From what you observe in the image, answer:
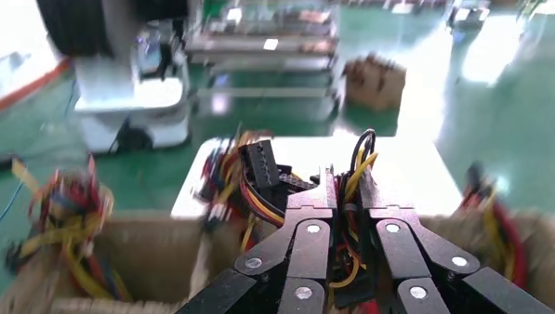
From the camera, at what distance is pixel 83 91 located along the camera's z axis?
2.43m

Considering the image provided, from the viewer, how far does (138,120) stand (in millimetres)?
2460

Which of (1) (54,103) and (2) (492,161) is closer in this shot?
(2) (492,161)

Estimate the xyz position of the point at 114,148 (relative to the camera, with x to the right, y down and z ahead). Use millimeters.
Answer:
(-970, -49, 2549)

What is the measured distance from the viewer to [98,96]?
242.9 cm

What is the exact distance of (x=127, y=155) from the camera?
2550mm

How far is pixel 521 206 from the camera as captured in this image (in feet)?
6.52

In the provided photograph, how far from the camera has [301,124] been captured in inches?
111.45

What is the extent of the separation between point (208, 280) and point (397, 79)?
9.204 ft

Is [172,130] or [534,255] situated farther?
[172,130]

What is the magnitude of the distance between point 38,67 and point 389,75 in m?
3.12

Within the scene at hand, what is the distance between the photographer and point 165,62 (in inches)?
93.42

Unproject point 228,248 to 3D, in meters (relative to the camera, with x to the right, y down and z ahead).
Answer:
(-0.040, 0.075, 0.336)

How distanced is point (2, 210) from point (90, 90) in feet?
2.53

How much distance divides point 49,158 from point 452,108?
2818mm

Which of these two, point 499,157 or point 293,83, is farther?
point 293,83

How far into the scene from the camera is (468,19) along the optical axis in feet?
18.02
